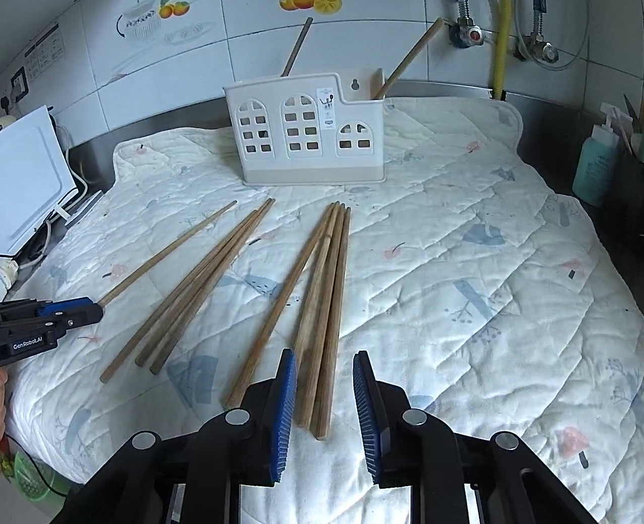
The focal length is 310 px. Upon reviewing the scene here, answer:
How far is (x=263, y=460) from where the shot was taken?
63 millimetres

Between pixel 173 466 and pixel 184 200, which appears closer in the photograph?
pixel 173 466

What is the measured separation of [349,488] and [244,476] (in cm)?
9.8

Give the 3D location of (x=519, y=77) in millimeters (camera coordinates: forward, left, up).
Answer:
(389, -344, 329)

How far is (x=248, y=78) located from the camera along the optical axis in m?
0.469

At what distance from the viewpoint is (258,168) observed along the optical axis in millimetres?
396

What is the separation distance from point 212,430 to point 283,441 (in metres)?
0.020

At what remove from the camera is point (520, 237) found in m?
0.267

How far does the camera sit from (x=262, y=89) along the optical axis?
12.66 inches

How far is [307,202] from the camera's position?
1.170 ft

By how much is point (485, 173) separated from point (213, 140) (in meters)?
0.450

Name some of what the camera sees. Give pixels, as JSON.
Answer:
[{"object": "white appliance", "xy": [6, 181]}, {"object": "teal bottle", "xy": [597, 166]}]

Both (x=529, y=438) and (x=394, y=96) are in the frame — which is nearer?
(x=529, y=438)

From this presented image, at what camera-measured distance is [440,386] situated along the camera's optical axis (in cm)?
16.8

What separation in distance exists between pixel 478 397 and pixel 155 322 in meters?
0.250

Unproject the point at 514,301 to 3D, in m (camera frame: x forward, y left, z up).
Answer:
(0.208, -0.151, -0.029)

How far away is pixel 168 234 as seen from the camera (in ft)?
1.112

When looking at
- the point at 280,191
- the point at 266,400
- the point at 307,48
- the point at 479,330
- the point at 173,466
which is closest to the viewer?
the point at 173,466
